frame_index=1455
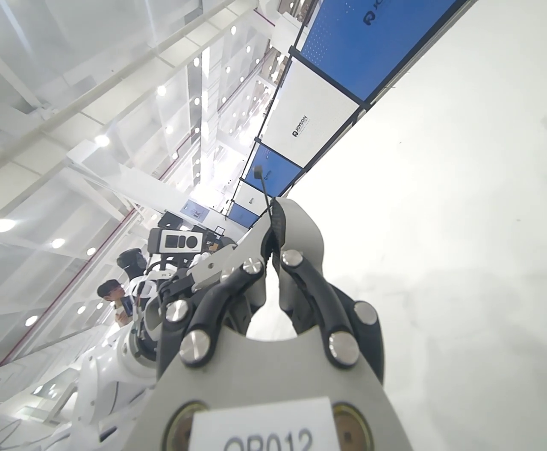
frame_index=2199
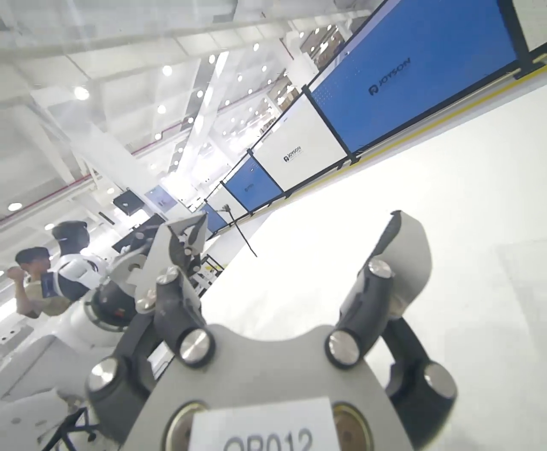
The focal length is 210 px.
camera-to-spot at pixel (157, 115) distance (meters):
6.59
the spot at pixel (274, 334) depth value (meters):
0.30
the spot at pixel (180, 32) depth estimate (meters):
5.86
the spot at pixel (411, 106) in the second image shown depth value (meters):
1.92
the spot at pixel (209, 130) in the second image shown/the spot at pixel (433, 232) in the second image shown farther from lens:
spot at pixel (209, 130) in the second image shown
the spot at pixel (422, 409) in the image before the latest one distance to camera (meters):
0.11
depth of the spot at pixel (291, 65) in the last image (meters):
8.17
